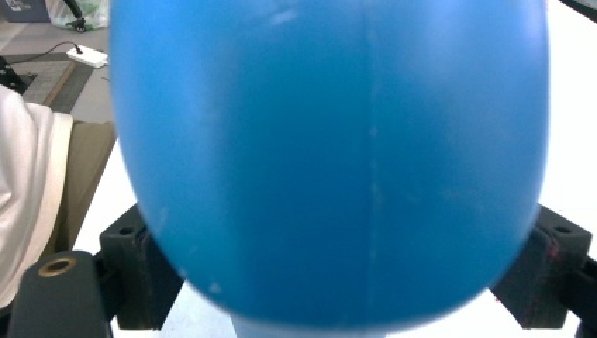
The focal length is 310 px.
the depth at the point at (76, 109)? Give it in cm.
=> 122.3 cm.
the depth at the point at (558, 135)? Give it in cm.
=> 25.1 cm.
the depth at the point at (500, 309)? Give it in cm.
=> 16.2 cm.
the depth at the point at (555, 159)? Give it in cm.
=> 23.3 cm.
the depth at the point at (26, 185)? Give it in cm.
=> 27.8 cm.
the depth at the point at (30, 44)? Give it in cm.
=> 142.0 cm.
